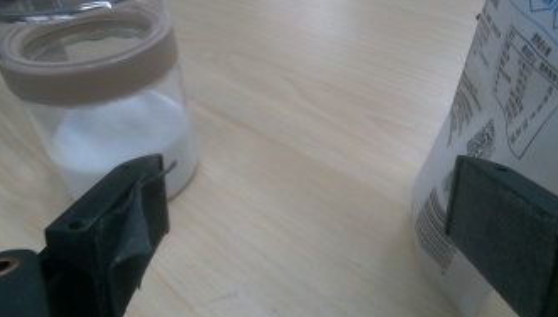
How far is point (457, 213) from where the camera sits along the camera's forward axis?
0.083 metres

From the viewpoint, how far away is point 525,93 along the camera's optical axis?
0.113 m

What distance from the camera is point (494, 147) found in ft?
0.416

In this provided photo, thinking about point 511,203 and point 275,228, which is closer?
point 511,203

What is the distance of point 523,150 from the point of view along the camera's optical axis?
4.32 inches

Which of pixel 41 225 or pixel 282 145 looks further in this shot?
pixel 282 145

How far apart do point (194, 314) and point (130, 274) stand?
106mm

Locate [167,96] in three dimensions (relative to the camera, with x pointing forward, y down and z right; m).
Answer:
(0.178, -0.030, -0.055)

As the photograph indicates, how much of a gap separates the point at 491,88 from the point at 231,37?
287 mm

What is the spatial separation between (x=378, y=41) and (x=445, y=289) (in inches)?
10.53

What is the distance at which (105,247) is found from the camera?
0.067m

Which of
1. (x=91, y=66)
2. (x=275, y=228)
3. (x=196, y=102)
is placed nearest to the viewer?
(x=91, y=66)

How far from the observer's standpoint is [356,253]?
190 millimetres

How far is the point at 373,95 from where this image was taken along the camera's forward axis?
0.971 feet

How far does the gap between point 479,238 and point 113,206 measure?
7.5 centimetres

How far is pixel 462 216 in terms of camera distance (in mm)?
81

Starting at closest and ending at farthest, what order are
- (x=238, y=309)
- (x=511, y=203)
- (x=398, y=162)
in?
1. (x=511, y=203)
2. (x=238, y=309)
3. (x=398, y=162)

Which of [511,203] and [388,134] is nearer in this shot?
[511,203]

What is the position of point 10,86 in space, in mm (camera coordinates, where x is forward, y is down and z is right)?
(156, -31, -117)

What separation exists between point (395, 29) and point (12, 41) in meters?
0.345

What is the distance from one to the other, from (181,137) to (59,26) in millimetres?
79

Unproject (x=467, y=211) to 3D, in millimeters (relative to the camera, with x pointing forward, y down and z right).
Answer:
(80, 11, 41)

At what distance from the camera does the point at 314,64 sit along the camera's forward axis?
33.2 centimetres
